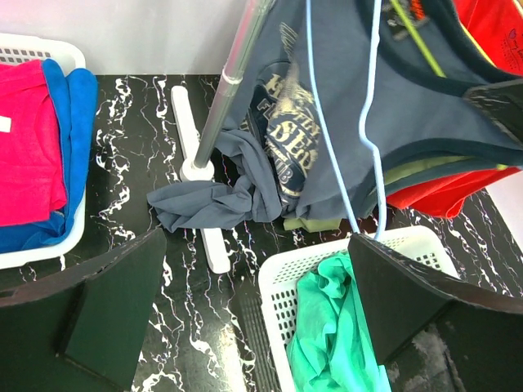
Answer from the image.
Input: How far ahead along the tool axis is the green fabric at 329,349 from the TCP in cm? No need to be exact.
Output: 6 cm
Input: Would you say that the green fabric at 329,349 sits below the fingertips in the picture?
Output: Yes
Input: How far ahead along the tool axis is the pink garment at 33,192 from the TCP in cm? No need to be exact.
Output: 17 cm
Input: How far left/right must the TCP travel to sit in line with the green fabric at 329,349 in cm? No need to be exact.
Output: Right: 10 cm
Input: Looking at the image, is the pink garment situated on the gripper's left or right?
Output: Left
